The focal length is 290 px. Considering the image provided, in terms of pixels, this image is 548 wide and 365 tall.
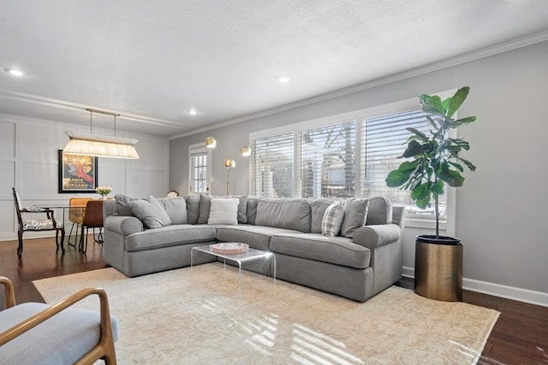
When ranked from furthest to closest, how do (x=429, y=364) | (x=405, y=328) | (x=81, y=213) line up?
(x=81, y=213) > (x=405, y=328) > (x=429, y=364)

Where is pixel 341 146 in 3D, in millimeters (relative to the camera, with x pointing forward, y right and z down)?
(4204, 975, -511)

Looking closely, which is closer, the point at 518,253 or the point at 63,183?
the point at 518,253

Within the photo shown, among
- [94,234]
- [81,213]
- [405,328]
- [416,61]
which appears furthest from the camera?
[94,234]

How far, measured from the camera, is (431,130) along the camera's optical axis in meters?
3.08

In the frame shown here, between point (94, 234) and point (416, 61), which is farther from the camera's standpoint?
point (94, 234)

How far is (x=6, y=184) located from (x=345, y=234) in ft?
21.5

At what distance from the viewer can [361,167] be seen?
3.92m

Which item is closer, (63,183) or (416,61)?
(416,61)

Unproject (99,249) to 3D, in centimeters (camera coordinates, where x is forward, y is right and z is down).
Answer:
(503, -298, 114)

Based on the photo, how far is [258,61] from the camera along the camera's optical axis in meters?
3.30

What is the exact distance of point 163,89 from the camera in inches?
168

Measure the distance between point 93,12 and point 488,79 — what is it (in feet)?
12.2

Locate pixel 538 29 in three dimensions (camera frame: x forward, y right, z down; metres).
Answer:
(2.60, 2.37, -1.37)

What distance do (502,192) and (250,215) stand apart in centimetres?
319

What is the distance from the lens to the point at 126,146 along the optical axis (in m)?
5.38

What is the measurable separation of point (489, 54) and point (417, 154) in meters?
1.30

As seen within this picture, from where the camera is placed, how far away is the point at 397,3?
2.23 m

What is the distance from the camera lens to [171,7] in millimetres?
2325

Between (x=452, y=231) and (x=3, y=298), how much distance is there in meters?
4.47

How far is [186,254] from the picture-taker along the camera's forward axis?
373 centimetres

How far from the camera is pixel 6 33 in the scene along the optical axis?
272cm

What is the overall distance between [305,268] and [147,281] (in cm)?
171
